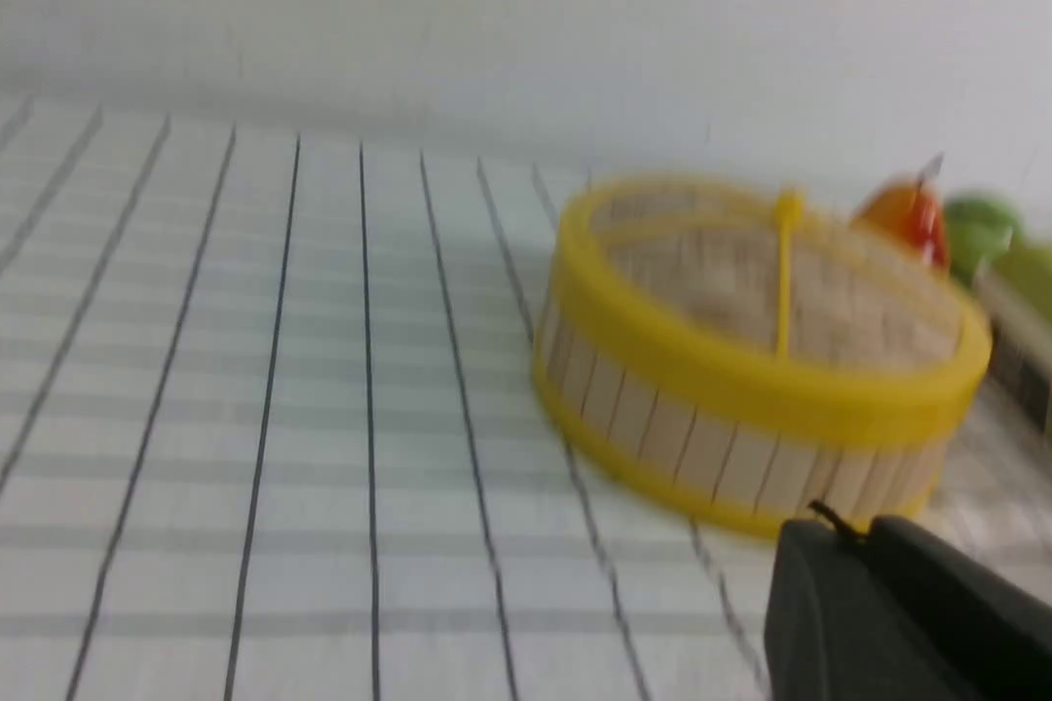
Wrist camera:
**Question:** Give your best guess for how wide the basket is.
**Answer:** 20.3 centimeters.

